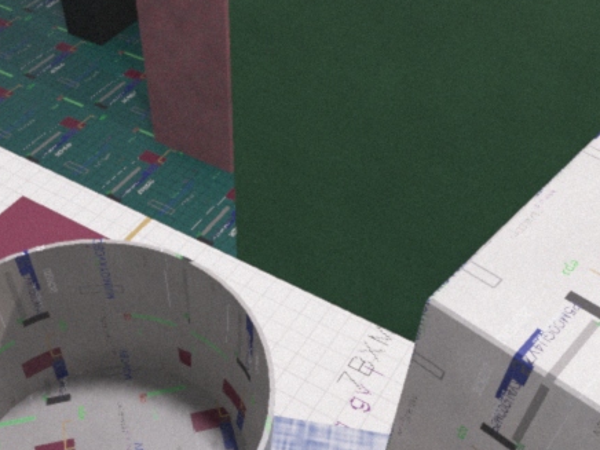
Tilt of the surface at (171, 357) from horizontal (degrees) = 83 deg
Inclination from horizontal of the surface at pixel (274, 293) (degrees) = 0 deg
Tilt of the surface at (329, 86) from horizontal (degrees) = 90 deg
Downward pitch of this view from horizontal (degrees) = 45 deg
